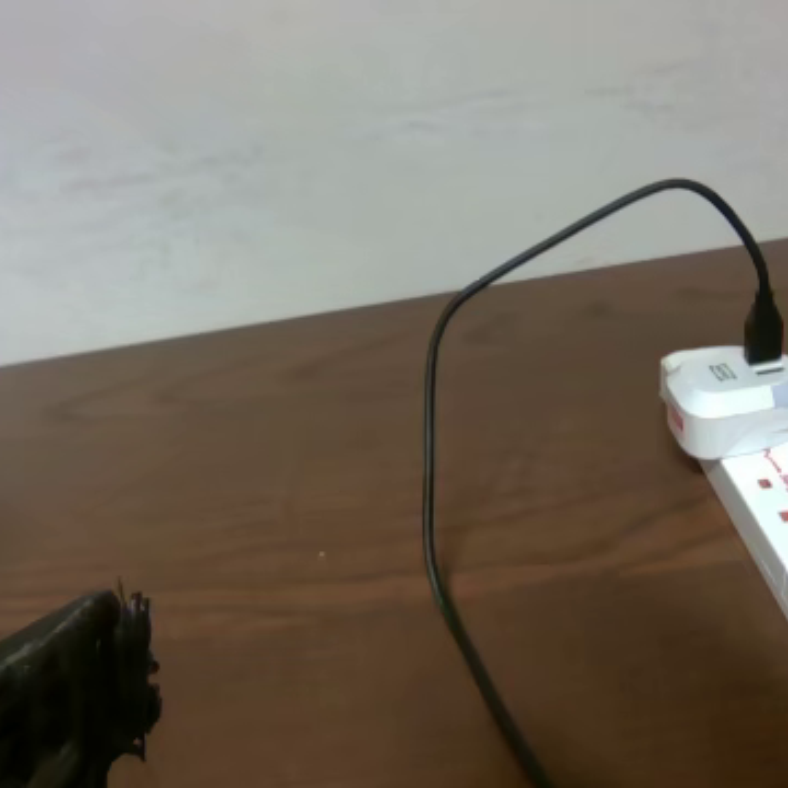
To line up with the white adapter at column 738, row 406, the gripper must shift right.
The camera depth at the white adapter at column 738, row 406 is 34 centimetres.
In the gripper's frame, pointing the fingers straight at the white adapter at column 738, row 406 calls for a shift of 13 centimetres right and 8 centimetres down.
